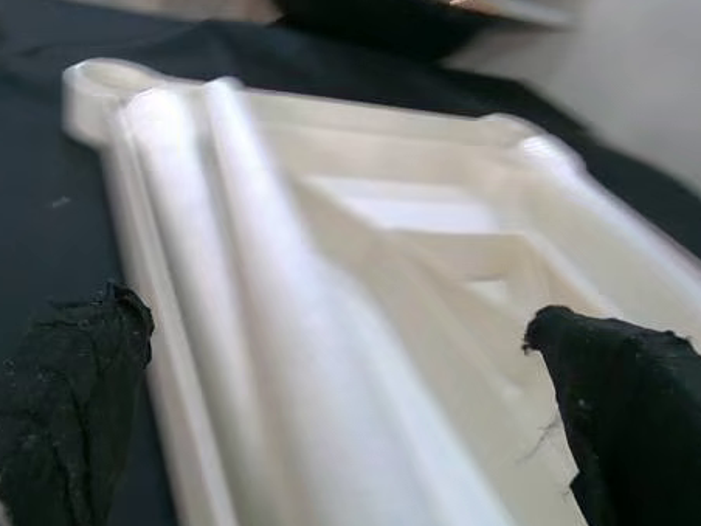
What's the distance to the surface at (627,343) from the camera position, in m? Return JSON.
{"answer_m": 0.08}

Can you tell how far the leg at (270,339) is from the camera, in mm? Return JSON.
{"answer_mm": 207}

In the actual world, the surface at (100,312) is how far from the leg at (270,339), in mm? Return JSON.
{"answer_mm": 121}

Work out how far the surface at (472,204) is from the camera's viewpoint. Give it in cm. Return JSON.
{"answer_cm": 44}

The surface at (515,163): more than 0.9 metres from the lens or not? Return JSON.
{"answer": false}

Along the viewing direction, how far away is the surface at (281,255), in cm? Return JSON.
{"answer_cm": 24}

